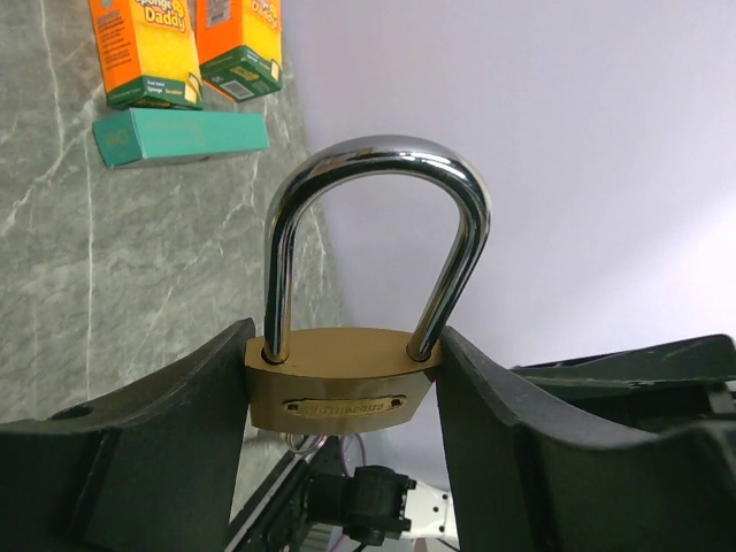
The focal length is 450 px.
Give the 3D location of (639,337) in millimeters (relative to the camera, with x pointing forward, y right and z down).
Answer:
(678, 415, 89)

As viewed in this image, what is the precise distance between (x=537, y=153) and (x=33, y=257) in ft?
1.983

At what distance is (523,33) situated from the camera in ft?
1.967

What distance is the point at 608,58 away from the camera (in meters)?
0.575

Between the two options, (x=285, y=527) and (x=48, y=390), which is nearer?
(x=48, y=390)

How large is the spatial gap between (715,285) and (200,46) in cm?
73.0

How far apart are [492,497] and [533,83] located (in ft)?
2.147

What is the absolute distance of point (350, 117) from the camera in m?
0.719

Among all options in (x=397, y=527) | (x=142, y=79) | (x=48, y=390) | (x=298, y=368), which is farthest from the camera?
(x=397, y=527)

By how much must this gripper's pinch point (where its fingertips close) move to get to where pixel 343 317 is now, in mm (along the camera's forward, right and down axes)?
(624, -34, 49)

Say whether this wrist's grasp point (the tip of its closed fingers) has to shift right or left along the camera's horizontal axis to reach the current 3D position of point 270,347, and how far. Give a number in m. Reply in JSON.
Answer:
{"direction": "left", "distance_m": 0.018}

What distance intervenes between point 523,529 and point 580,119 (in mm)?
657

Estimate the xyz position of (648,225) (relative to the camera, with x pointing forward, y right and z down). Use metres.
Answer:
(0.623, 0.393, -0.074)

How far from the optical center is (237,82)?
50.5cm

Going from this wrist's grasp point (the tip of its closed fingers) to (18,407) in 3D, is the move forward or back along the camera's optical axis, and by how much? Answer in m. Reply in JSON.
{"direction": "forward", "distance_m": 0.161}

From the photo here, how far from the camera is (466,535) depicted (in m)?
0.097

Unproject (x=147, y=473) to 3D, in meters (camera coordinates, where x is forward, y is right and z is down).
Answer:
(0.069, -0.034, 0.030)

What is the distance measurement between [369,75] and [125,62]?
1.302 ft

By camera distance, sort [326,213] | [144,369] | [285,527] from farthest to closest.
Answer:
[326,213], [285,527], [144,369]

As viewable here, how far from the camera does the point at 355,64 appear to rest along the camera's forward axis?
0.689 metres

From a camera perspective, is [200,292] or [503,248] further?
[503,248]

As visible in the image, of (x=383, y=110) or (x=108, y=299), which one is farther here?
(x=383, y=110)

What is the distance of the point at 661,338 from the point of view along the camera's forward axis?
0.667 meters

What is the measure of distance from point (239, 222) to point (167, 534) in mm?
489

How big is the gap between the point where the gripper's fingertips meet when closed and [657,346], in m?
0.154

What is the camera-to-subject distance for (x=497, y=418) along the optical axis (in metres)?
0.075

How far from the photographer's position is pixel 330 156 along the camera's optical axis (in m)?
0.079
